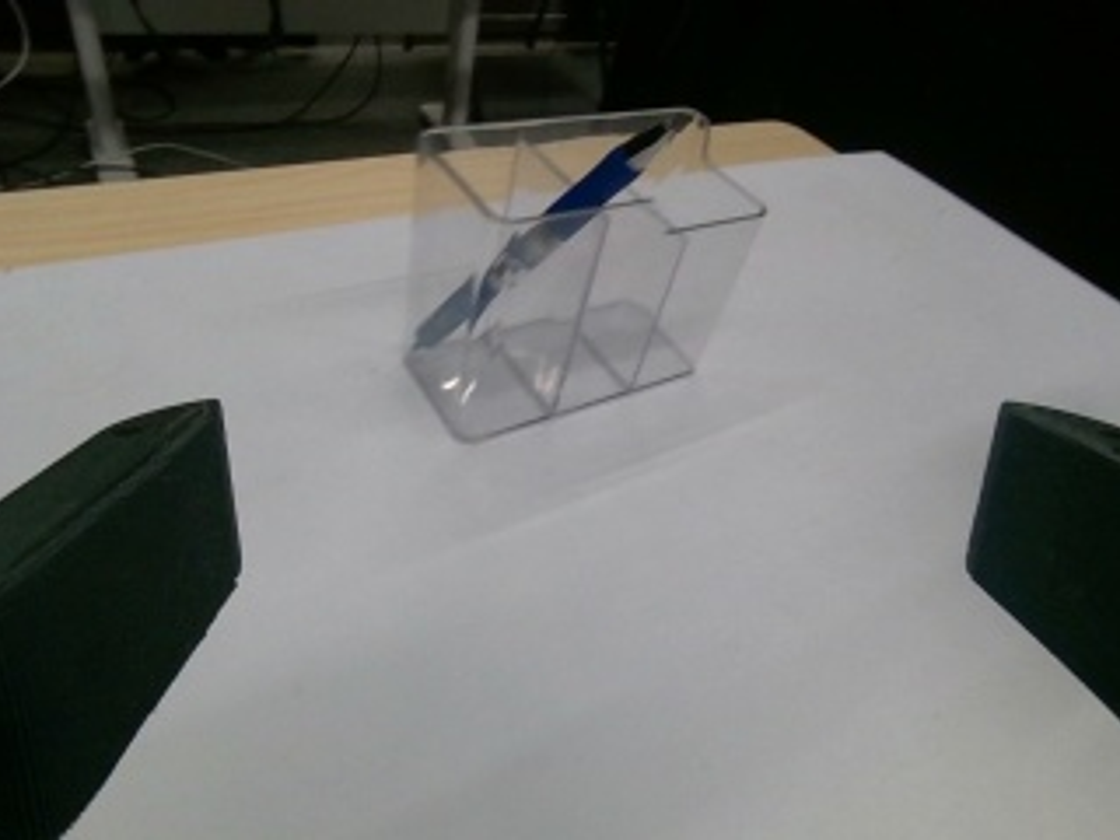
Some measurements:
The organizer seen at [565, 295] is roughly 5.2 inches across.
